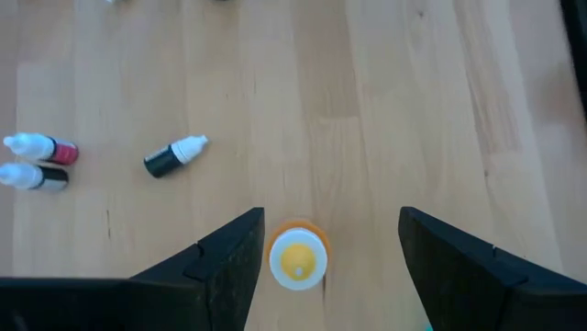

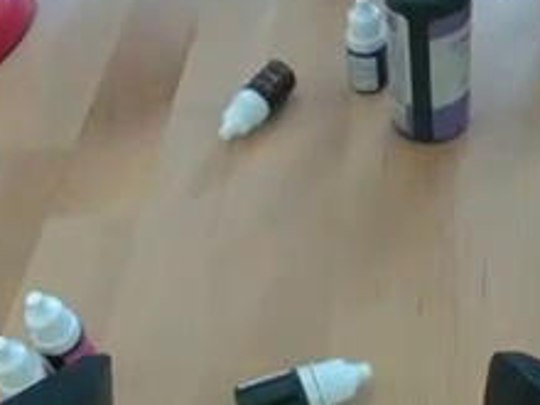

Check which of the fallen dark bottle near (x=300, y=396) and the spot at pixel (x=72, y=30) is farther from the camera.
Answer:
The spot at pixel (x=72, y=30)
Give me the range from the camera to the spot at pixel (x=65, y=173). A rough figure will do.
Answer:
40 centimetres
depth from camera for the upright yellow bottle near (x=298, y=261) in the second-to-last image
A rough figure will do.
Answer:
13 centimetres
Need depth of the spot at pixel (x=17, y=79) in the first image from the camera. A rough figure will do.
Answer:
24 centimetres
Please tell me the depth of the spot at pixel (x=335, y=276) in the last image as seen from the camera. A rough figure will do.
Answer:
33 centimetres
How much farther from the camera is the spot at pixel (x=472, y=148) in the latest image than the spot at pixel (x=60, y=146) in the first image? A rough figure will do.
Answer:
15 centimetres
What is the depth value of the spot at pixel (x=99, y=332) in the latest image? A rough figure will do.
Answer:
32 centimetres
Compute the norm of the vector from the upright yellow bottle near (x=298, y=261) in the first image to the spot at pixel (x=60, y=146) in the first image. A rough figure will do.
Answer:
21 centimetres
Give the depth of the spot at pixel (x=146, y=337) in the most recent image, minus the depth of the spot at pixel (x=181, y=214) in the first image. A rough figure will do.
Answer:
9 centimetres
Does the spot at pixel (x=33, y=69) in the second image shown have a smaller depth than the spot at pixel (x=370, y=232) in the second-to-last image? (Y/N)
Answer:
N
